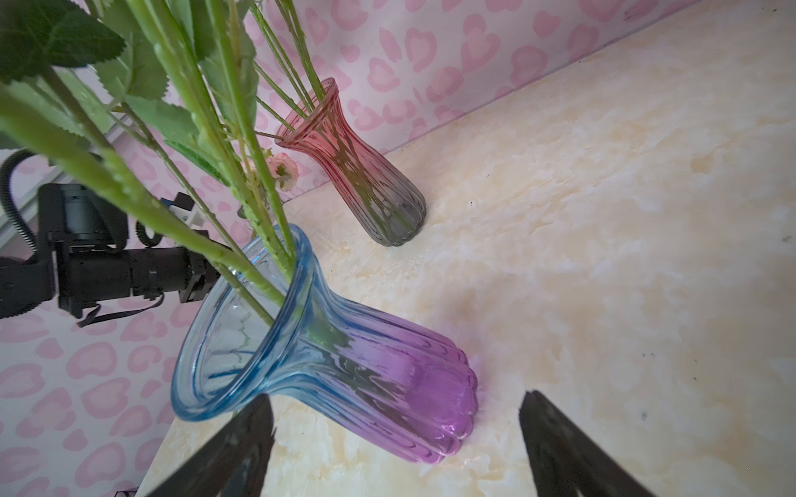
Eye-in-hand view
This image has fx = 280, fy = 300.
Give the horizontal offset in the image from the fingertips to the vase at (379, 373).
8 millimetres left.
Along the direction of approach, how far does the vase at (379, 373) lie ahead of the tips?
~65 millimetres.
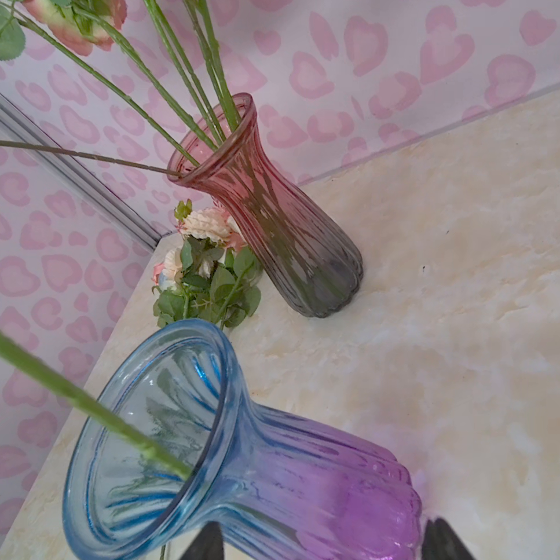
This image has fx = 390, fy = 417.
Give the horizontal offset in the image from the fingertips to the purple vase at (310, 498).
4 millimetres left.
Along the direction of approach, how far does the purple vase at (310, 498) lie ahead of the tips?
~83 millimetres.
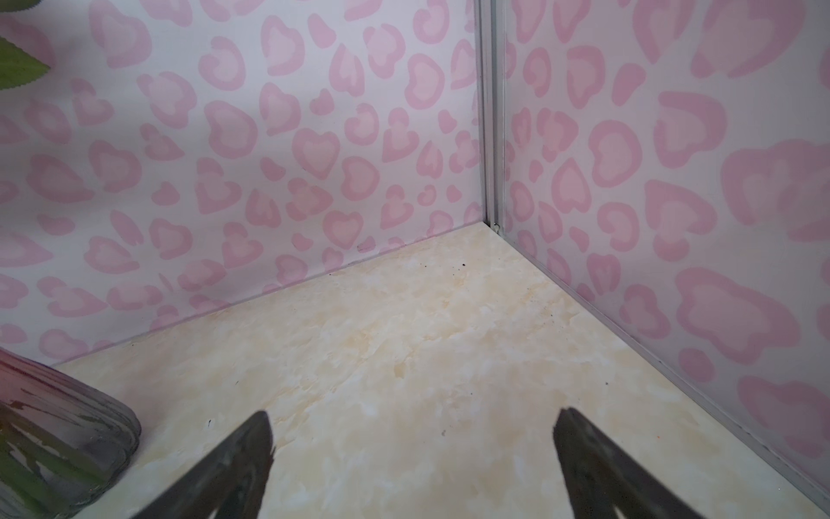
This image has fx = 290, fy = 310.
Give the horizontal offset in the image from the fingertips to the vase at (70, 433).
312 millimetres left.
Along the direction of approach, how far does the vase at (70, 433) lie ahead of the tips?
~112 millimetres.
